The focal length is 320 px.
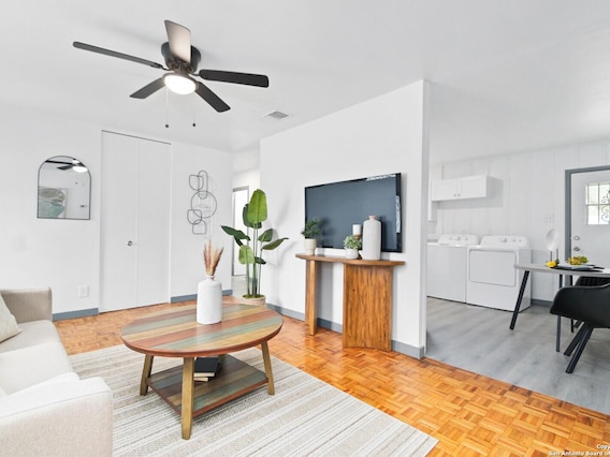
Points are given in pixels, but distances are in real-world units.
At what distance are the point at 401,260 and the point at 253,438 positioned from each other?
77.5 inches

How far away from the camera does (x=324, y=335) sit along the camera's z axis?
11.5 ft

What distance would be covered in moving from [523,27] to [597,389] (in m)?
2.61

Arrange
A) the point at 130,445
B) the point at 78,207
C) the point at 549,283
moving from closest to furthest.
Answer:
the point at 130,445 → the point at 78,207 → the point at 549,283

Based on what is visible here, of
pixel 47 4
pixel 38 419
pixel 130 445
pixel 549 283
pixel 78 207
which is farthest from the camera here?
pixel 549 283

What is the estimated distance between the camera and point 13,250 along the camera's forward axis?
11.8ft

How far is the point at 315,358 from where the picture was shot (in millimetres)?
2819

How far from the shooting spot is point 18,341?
5.93 ft

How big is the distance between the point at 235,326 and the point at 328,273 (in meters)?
1.87

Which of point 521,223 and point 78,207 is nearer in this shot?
point 78,207

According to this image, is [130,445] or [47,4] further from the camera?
[47,4]

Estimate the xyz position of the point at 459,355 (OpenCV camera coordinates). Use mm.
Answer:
(1422, 1177, 2970)

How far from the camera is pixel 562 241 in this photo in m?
5.00

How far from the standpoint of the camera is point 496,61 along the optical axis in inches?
102

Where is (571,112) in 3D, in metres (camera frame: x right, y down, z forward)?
(2.96, -1.29, 3.59)

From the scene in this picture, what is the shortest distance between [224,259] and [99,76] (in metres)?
3.39

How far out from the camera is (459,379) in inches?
98.4

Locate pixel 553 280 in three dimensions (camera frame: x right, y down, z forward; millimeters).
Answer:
(3847, 808, 5008)

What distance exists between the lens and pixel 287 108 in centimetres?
358

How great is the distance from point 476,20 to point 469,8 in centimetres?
16

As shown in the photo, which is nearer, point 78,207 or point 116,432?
point 116,432

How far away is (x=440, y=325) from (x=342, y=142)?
2.52 metres

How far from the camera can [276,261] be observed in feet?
14.6
